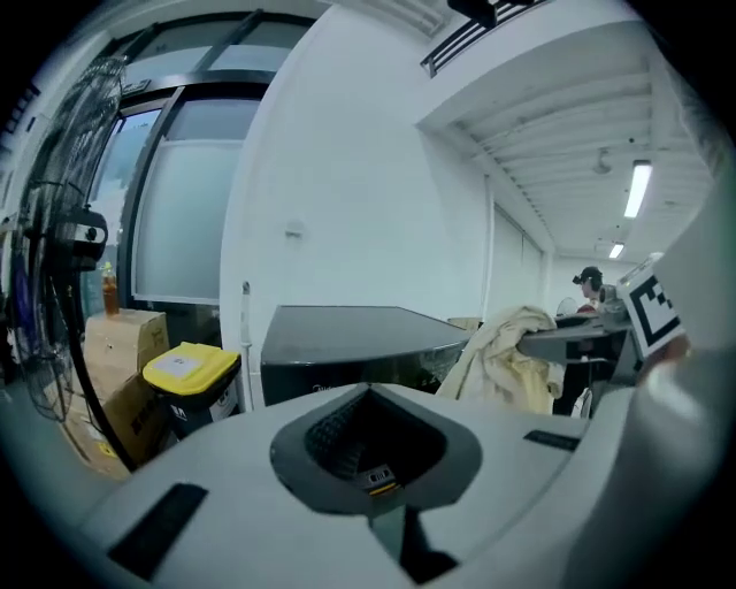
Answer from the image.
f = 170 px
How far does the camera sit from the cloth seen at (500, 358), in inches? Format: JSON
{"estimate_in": 6.2}
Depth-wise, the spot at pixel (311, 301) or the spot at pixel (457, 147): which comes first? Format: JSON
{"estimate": "spot at pixel (311, 301)"}
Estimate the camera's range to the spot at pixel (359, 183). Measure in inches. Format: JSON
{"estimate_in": 39.2}
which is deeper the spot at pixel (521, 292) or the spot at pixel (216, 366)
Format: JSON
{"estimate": "spot at pixel (521, 292)"}
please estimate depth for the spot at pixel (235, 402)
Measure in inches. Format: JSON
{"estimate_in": 28.5}
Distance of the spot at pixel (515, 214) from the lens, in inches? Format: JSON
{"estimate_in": 86.4}
